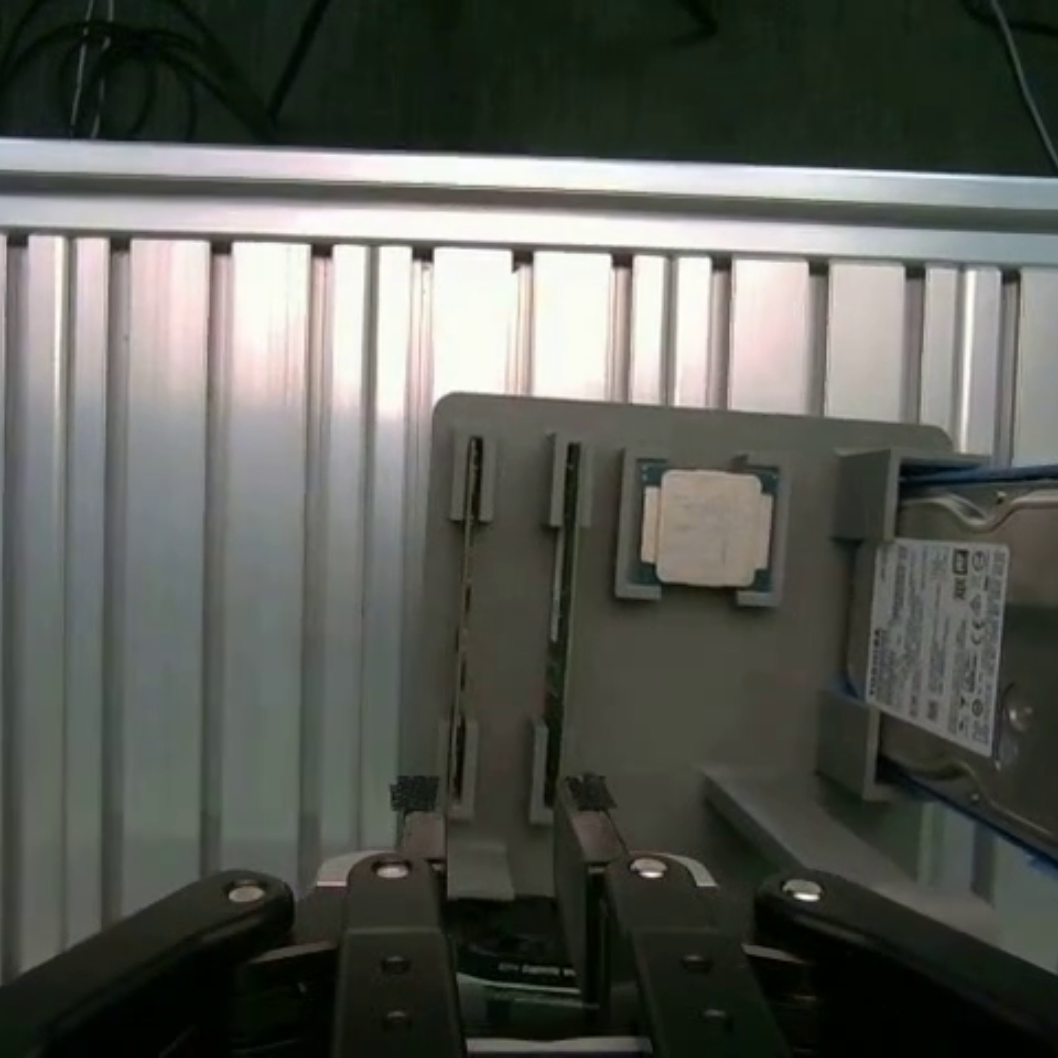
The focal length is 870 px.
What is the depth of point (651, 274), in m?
0.35
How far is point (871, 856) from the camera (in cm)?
25.5
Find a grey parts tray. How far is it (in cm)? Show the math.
Position in the image: (682, 682)
Opposite edges: (422, 635), (838, 667)
Span in pixels = sqrt((838 - 422)**2 + (667 - 635)**2) = 417 px
Physical span ~ 16.6 cm
Depth = focal length * physical span / span in pixels = 870 * 16.6 / 417 = 34.6 cm
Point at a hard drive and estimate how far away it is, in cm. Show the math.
Position in the image: (1003, 616)
Opposite edges: (1005, 479), (1005, 834)
Span in pixels = 834 - 479 = 355 px
Physical span ~ 10.3 cm
Depth = focal length * physical span / span in pixels = 870 * 10.3 / 355 = 25.2 cm
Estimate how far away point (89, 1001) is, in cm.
7.8
